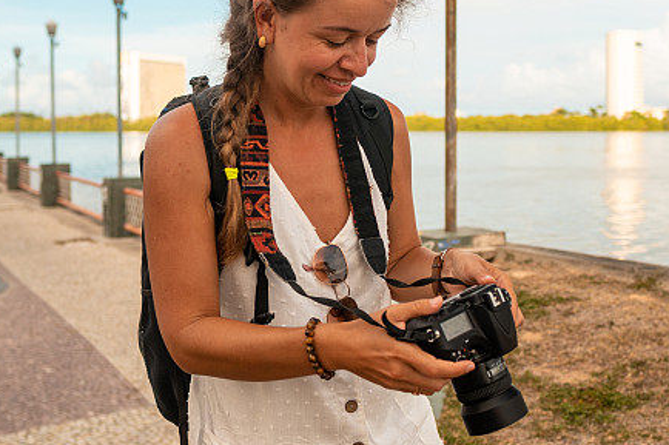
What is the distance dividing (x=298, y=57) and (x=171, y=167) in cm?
29

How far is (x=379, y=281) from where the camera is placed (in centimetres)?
154

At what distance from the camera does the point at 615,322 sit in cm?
668

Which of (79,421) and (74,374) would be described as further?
(74,374)

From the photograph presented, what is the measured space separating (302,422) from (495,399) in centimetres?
37

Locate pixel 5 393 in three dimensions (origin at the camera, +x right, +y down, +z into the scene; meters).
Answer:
(-2.34, 1.21, 5.88)

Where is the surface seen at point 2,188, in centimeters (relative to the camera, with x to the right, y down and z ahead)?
(-1153, -127, 2797)

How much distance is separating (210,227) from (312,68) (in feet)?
1.07

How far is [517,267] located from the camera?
30.9 ft

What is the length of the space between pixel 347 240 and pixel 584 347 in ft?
16.6

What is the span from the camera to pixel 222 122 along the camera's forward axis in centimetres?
135

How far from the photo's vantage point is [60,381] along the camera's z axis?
20.2 feet

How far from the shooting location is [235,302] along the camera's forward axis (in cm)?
143

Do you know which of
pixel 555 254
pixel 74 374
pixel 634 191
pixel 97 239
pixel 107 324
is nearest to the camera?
pixel 74 374

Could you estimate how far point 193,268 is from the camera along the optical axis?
130 centimetres

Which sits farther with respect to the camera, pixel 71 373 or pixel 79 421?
pixel 71 373

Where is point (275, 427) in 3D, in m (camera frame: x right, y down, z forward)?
(-0.10, 0.37, 1.45)

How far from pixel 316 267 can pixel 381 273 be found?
145 millimetres

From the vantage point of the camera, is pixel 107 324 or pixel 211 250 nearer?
pixel 211 250

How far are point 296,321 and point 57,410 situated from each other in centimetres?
457

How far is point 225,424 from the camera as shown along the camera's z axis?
1.48 m

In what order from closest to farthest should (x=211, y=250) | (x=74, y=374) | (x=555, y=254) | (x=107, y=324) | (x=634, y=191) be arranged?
(x=211, y=250) < (x=74, y=374) < (x=107, y=324) < (x=555, y=254) < (x=634, y=191)

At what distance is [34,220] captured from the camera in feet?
58.1
